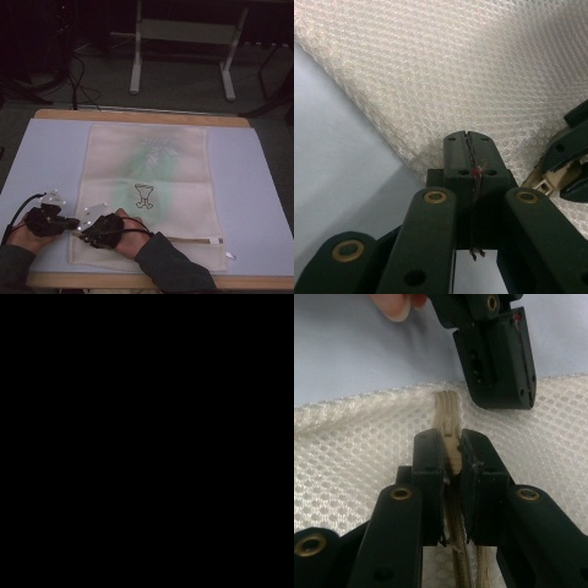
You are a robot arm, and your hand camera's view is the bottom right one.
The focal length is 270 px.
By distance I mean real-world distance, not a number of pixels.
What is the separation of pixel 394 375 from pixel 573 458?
3.63 inches

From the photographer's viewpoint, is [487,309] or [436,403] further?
[436,403]

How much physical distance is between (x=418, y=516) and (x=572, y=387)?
4.27 inches

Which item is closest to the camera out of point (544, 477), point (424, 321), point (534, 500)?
point (534, 500)

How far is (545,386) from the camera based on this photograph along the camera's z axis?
131mm

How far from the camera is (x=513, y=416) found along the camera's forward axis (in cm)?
12.6

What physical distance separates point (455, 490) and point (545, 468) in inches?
1.95

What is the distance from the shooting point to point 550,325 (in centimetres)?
15.4

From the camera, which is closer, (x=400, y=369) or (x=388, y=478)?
(x=388, y=478)

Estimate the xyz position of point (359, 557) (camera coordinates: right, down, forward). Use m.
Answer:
(-0.015, 0.022, 0.049)

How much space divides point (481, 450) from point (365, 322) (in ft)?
0.36

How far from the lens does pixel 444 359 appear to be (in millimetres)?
140

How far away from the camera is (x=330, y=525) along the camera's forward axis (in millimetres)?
86

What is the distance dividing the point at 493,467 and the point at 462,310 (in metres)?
0.05

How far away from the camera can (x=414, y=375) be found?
135mm

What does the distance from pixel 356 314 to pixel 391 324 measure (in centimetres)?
2.1

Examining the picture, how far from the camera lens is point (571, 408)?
12.9 centimetres

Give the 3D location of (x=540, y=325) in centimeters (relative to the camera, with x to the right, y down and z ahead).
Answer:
(5.6, -6.5, 15.4)

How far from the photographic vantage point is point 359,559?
49mm

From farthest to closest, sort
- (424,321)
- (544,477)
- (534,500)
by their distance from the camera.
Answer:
(424,321) → (544,477) → (534,500)

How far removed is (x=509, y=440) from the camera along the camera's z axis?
4.82 inches

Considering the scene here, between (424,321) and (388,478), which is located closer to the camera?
(388,478)

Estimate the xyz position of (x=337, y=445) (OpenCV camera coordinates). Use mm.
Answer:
(-44, 2, 110)
